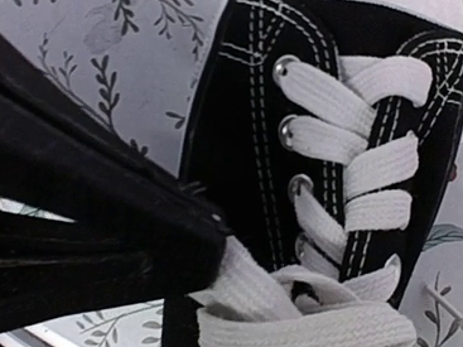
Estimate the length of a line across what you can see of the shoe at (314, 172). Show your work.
True span ≈ 7.8 cm
Opposite edges: (185, 151), (442, 193)
Span in pixels = √((442 - 185)² + (193 - 151)²) = 260 px
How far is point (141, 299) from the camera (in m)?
0.08
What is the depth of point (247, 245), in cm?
12.6
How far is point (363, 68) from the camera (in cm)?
10.9
